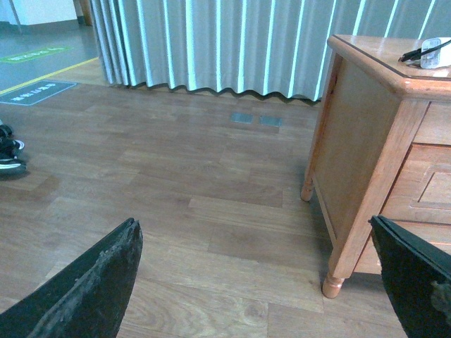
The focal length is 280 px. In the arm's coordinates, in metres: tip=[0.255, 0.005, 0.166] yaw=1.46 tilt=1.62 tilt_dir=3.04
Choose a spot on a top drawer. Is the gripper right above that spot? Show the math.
Top drawer: at (434, 132)
Going straight down, the gripper lands: below the image
Gap right in the image ≈ 0.299 m
Gap up in the image ≈ 0.309 m
Image right, in the arm's axes = (cos(yaw), sin(yaw)) = (cos(1.46), sin(1.46)) = (0.111, 0.994)
Image up, in the arm's axes = (-sin(yaw), cos(yaw)) = (-0.994, 0.111)
Move = gap right * image right + gap up * image up = 0.299 * (0.111, 0.994) + 0.309 * (-0.994, 0.111) = (-0.274, 0.332) m
Target = tip + move = (0.255, 0.005) + (-0.274, 0.332) = (-0.019, 0.337) m
Length of the move = sqrt((-0.274)^2 + 0.332^2) = 0.430 m
Lined up (within 0.02 m)? 0.430 >= 0.02, so no
